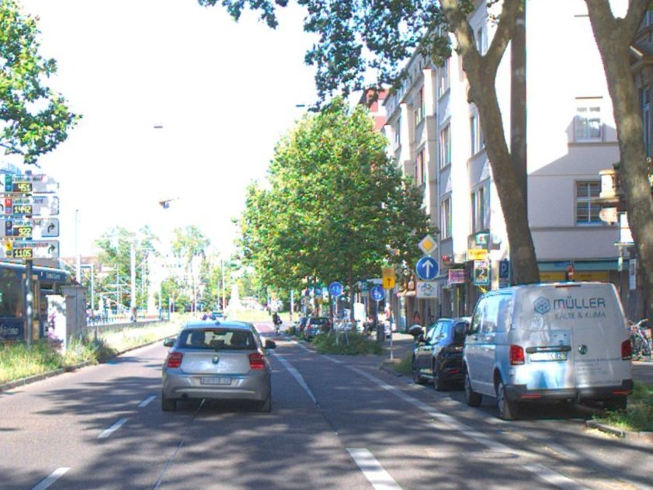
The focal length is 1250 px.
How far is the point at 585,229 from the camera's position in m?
54.7

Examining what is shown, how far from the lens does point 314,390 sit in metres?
25.2

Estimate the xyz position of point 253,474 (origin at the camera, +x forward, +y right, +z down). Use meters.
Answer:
(11.91, -0.69, 2.10)

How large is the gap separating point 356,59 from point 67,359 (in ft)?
35.0

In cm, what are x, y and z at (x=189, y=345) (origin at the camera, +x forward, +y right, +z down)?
(1906, -210, 147)

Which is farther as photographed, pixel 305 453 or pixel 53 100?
pixel 53 100

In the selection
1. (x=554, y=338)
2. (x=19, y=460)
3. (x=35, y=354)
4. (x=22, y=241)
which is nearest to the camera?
(x=19, y=460)

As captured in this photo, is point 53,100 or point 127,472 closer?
point 127,472

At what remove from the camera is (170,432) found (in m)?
15.9

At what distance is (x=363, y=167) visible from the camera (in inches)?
2124

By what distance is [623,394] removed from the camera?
18986 mm

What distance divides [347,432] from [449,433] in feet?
4.37

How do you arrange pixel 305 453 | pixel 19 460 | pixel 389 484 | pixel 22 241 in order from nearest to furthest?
pixel 389 484 → pixel 19 460 → pixel 305 453 → pixel 22 241

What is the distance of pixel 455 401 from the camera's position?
2283cm

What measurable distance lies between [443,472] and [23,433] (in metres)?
5.73

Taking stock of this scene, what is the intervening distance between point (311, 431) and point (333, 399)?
19.4 feet

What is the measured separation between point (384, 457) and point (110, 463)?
299 cm

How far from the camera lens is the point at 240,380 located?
1891 centimetres

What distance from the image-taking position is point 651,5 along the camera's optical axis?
16.9 m

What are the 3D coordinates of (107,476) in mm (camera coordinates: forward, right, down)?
(11582, -2053, 2070)

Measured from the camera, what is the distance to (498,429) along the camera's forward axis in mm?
17140

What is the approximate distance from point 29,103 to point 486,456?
1683 centimetres

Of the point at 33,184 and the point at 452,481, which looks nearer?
the point at 452,481
